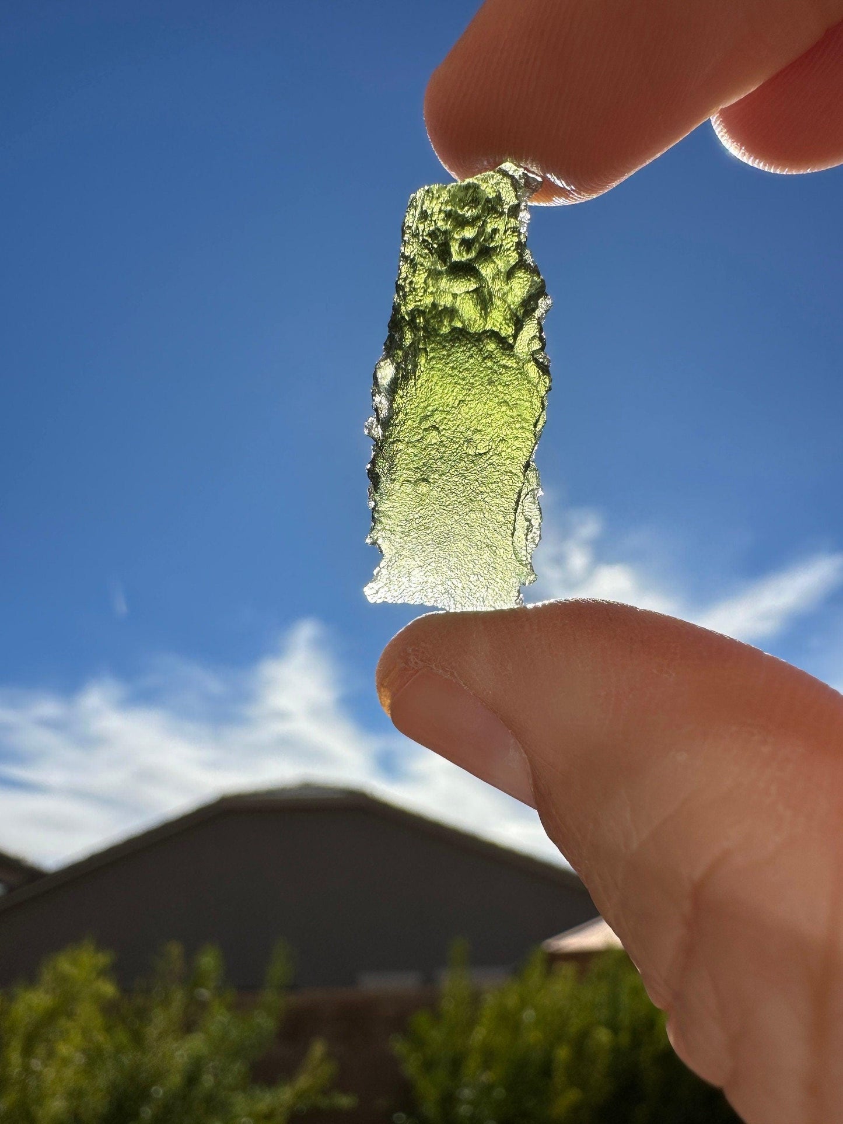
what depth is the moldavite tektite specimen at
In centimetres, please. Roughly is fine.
9 cm
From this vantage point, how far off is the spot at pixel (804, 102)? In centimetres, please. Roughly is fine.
10 cm
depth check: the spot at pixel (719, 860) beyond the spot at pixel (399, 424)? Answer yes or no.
no
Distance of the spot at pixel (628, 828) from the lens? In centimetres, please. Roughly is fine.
7 cm
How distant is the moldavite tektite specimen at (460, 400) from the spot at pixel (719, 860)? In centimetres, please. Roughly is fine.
4 cm
